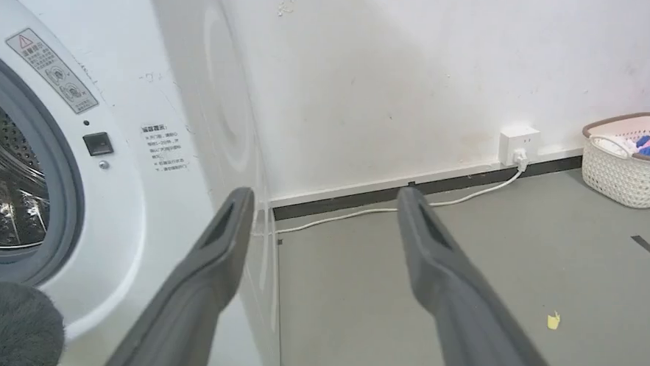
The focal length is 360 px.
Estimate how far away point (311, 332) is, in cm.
68.6
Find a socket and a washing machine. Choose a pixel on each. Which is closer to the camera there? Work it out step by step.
Socket: pixel (518, 135), depth ≈ 94.2 cm
Washing machine: pixel (54, 139), depth ≈ 33.8 cm
Depths: 33.8 < 94.2
Closer: washing machine
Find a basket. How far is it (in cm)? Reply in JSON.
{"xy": [645, 182], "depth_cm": 79.9}
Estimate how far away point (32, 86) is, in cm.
31.7
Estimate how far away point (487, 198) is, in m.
0.966
